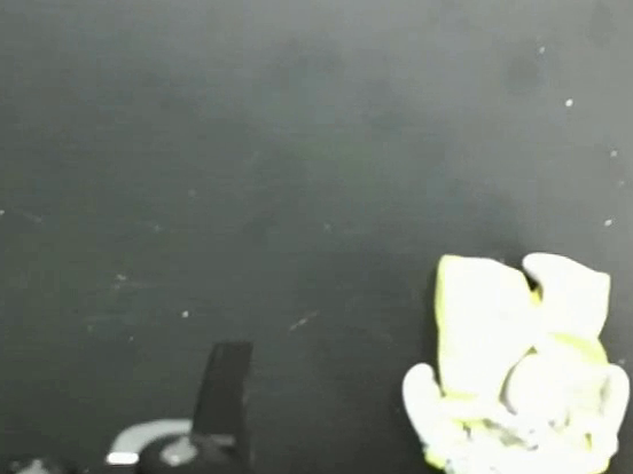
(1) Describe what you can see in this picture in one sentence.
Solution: An overexposed white and pale yellow object, shaped somewhat like a figurine, lies on a dark, speckled surface at the lower right, with a black part and a shiny curved piece at the bottom left.
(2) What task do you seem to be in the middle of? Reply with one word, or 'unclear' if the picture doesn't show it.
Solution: Unclear
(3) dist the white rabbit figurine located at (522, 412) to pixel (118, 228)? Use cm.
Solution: About 10.7 centimeters.
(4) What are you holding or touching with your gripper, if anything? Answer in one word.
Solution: Nothing
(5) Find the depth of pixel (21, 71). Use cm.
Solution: Close to 21.5 centimeters.
